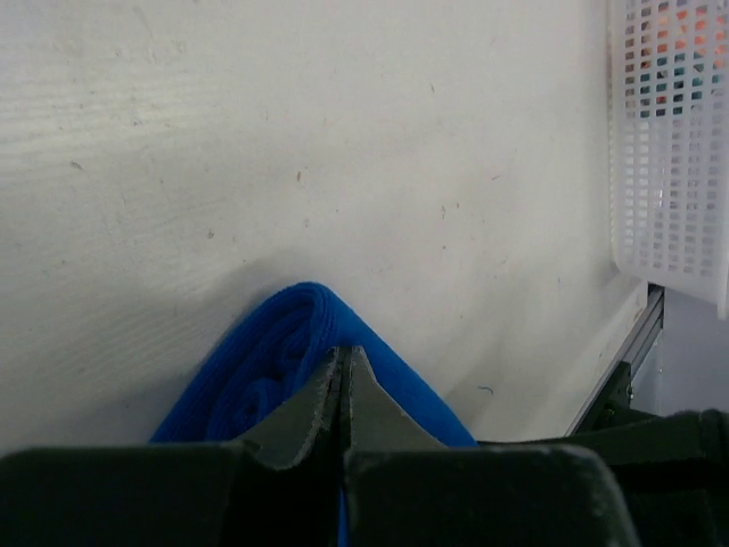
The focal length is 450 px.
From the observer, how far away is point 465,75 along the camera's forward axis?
255 millimetres

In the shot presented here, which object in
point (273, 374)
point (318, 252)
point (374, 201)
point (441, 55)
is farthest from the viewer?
point (441, 55)

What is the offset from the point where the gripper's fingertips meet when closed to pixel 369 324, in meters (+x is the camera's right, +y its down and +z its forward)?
(0.007, -0.001, 0.070)

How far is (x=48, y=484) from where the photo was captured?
3.1 centimetres

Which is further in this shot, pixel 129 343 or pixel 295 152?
pixel 295 152

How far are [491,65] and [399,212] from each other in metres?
0.126

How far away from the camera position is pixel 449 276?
0.264 m

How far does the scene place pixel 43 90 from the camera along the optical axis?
0.117 m

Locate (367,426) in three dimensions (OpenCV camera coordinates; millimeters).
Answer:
(-1, 27, 81)

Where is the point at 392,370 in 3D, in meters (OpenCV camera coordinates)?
(0.008, 0.037, 0.174)

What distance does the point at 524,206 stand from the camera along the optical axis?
32.5 cm

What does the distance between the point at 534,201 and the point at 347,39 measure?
0.204m

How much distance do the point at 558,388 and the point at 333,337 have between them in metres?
0.332

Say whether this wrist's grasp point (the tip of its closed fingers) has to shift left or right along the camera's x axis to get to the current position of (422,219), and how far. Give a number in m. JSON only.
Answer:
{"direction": "right", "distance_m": 0.035}

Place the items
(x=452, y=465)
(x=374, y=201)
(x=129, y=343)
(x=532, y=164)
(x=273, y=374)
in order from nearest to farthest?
(x=452, y=465), (x=129, y=343), (x=273, y=374), (x=374, y=201), (x=532, y=164)

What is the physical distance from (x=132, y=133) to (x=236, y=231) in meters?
0.045

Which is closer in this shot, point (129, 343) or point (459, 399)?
point (129, 343)

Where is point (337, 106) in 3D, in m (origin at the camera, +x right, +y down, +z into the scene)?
(-0.015, -0.073, 0.189)

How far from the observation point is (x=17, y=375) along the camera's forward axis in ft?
0.389

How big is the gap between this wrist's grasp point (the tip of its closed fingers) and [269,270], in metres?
0.048

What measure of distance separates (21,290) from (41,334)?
0.52 inches

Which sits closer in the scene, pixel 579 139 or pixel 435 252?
pixel 435 252

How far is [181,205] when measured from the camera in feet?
0.479

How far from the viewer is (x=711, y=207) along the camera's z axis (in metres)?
0.383

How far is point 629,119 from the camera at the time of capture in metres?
0.420

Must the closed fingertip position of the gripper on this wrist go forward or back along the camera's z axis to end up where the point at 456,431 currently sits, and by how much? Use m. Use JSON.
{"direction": "forward", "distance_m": 0.048}

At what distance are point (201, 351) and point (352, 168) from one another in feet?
0.331
